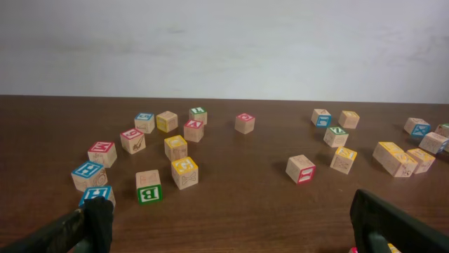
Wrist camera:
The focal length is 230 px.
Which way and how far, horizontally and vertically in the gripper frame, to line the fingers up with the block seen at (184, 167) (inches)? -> The alignment correction needed for the block seen at (184, 167) in the end effector's frame is 2.3 inches to the left and 4.9 inches down.
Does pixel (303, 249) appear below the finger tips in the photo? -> Yes.
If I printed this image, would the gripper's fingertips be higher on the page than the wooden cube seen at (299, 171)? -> No.
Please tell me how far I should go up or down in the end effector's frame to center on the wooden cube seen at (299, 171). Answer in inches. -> The up/down offset of the wooden cube seen at (299, 171) from the tool axis, in gripper coordinates, is 5.5 inches down.
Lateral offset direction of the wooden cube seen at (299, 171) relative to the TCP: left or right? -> I'd say right.
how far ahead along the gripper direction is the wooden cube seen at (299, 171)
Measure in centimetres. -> About 21.1 centimetres, forward only.
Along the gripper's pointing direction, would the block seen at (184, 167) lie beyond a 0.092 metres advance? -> Yes
